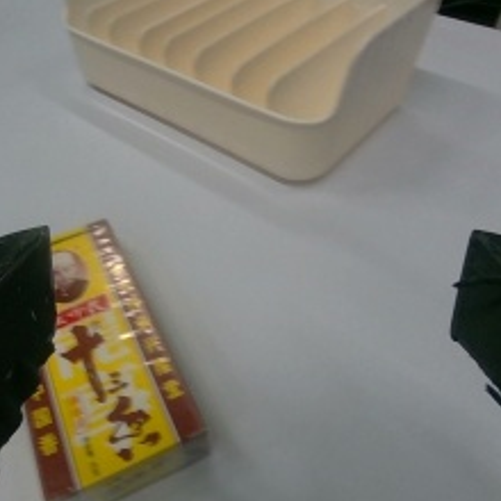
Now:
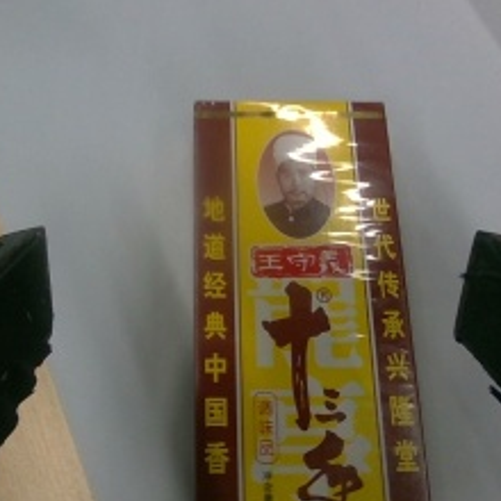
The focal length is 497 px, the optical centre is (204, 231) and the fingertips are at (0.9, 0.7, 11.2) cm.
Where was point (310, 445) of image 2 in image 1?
[109, 409]
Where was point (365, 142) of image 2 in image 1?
[101, 239]
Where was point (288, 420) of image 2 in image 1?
[90, 401]
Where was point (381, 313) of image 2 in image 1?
[134, 319]
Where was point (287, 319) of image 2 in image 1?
[76, 346]
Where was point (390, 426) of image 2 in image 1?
[158, 377]
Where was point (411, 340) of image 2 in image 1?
[157, 327]
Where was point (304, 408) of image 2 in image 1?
[99, 390]
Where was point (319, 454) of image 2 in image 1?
[117, 411]
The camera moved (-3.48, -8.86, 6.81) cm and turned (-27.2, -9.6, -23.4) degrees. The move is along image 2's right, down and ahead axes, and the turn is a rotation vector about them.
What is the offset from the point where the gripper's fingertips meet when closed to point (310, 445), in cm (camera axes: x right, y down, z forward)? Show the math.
In image 1: (109, 409)
Lens distortion: small
With the camera's turn undone = (109, 409) rotated by (27.2, 9.6, 23.4) degrees = (182, 138)
Shift in y = 138 − 445 = -307 px
Pixels from centre = 138 − 231 = -93 px
Depth = (focal length × move down − pixels from centre × move ahead) / shift = (497 × (-8.86) − (-93) × 6.81) / (-307) = (-4403.42 − (-633.33)) / (-307) = -3770.09 / (-307) = 12.3 cm
Right of the camera = (x − centre x) × depth / focal length = (310 − 204) × 12.3 / 497 = 2.6 cm
Down from the camera = (y − centre y) × depth / focal length = (445 − 231) × 12.3 / 497 = 5.3 cm
From the fingertips = (right, down, depth) − fingertips = (2.6, 5.3, 12.3) − (0.9, 0.7, 11.2) = (1.7, 4.6, 1.1) cm
If I closed now, would that point be between the fingertips? no
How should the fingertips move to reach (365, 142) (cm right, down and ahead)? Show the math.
In image 1: (101, 239)
Lens distortion: small
With the camera's turn undone = (101, 239) rotated by (27.2, 9.6, 23.4) degrees = (235, -36)
Shift in y = -36 − 142 = -178 px
Pixels from centre = -36 − 231 = -267 px
Depth = (focal length × move down − pixels from centre × move ahead) / shift = (497 × (-8.86) − (-267) × 6.81) / (-178) = (-4403.42 − (-1818.27)) / (-178) = -2585.15 / (-178) = 14.5 cm
Right of the camera = (x − centre x) × depth / focal length = (365 − 204) × 14.5 / 497 = 4.7 cm
Down from the camera = (y − centre y) × depth / focal length = (142 − 231) × 14.5 / 497 = -2.6 cm
From the fingertips = (right, down, depth) − fingertips = (4.7, -2.6, 14.5) − (0.9, 0.7, 11.2) = (3.8, -3.3, 3.3) cm
If I closed now, would that point be between the fingertips? no
